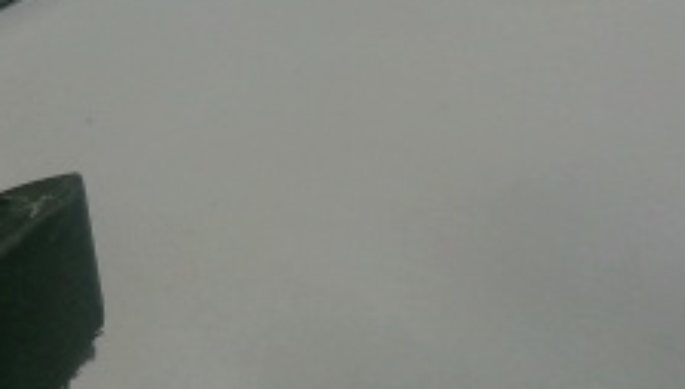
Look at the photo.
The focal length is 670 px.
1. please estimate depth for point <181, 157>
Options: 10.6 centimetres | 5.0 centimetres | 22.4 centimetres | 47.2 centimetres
22.4 centimetres
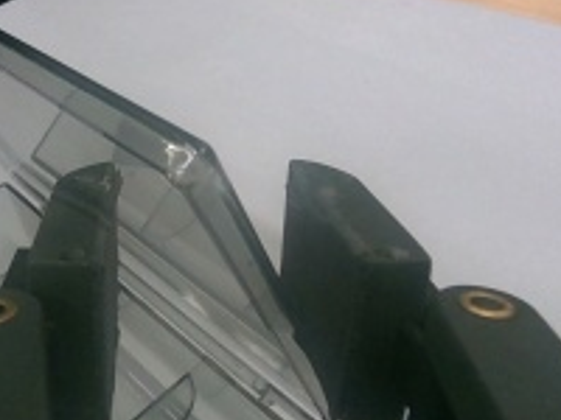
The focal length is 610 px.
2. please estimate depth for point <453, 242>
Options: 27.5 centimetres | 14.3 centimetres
27.5 centimetres
